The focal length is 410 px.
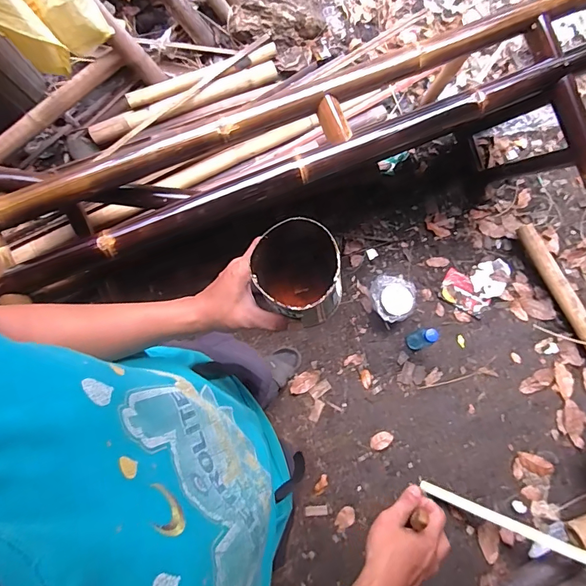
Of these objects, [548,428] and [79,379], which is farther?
[548,428]

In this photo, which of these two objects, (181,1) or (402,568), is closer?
(402,568)

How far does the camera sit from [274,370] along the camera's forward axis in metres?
1.435

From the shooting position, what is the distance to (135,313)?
1.623ft

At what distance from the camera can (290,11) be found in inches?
59.18

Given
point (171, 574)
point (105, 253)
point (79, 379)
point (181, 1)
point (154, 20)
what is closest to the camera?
point (171, 574)

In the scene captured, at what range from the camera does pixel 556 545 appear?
4.255 ft

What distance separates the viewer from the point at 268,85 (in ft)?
5.024

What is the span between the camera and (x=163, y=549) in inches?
10.38

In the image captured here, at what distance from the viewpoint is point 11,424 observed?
23.6 centimetres

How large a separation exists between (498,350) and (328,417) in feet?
2.151

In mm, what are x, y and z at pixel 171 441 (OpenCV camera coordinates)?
(-99, 117, 353)

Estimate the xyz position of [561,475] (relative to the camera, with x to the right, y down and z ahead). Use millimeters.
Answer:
(866, 573, 1414)

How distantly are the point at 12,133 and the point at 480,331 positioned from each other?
182.5cm

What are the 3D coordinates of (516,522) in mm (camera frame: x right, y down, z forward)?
(660, 661, 1316)

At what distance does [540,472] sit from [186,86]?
1.840 meters

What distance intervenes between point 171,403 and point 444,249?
1418 mm

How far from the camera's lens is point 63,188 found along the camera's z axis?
886 millimetres

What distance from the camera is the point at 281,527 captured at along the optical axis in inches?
24.17

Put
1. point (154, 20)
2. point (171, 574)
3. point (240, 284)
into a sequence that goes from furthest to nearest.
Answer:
point (154, 20) → point (240, 284) → point (171, 574)

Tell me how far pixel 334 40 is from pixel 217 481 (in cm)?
180.8

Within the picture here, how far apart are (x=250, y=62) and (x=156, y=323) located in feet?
4.629

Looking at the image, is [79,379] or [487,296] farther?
[487,296]
